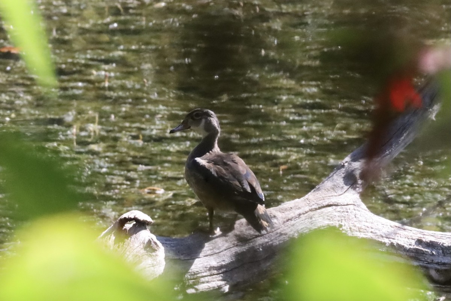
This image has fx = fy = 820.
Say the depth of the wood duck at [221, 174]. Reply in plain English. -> It's about 1.90 m away.
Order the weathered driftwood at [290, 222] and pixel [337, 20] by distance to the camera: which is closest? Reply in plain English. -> Pixel [337, 20] is closer to the camera.
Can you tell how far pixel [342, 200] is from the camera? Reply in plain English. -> Pixel [342, 200] sits about 2.08 m away.
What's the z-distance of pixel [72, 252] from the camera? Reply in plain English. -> The depth is 0.90 m.
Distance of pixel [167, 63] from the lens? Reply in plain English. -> It's 0.98 m away.
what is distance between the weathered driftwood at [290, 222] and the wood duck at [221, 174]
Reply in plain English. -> It comes to 0.20 m.
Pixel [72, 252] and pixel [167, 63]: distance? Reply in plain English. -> Looks like 0.25 m.
